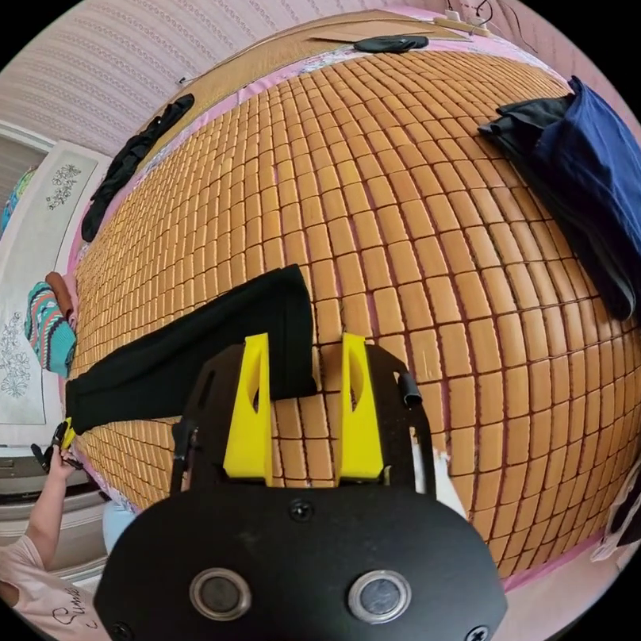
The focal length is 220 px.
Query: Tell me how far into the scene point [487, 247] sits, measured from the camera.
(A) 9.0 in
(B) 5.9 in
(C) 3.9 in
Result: B
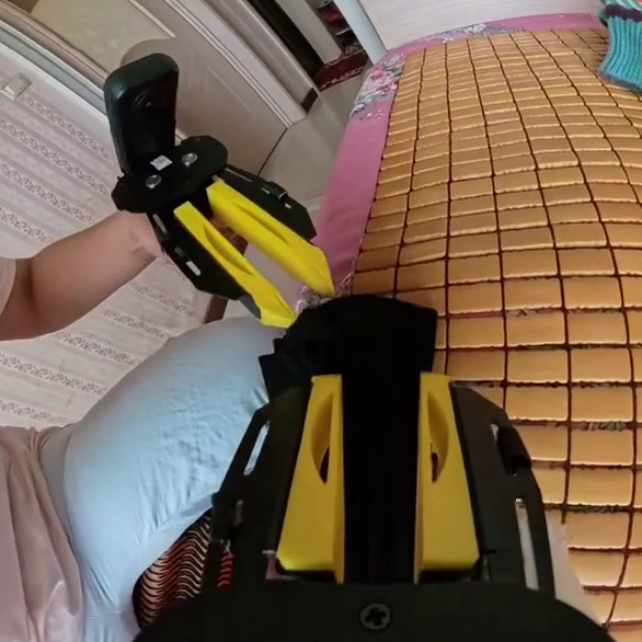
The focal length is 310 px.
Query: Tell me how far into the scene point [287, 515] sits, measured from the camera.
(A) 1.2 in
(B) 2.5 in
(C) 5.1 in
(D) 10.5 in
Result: B
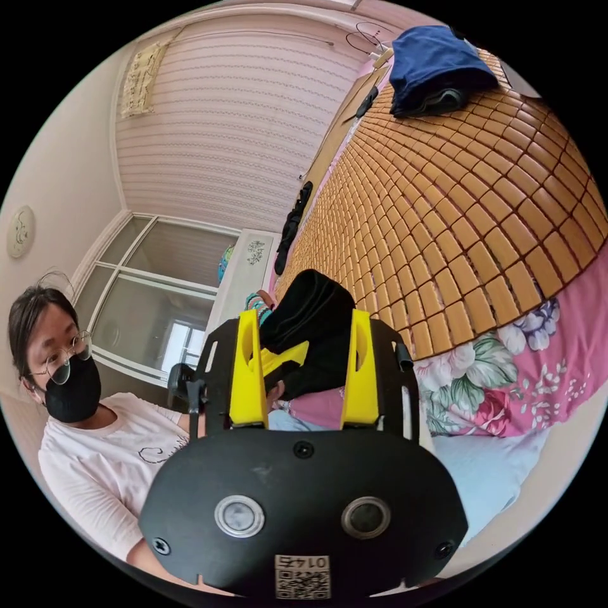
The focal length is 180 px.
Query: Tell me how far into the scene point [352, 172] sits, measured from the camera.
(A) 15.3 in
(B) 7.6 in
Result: A
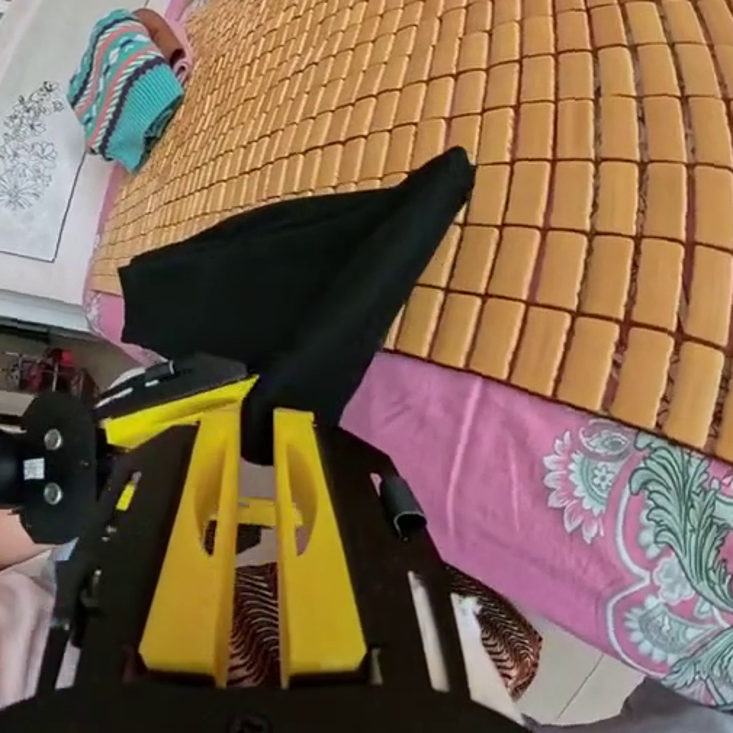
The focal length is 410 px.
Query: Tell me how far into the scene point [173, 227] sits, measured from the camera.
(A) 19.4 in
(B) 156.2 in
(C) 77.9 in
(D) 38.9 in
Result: A
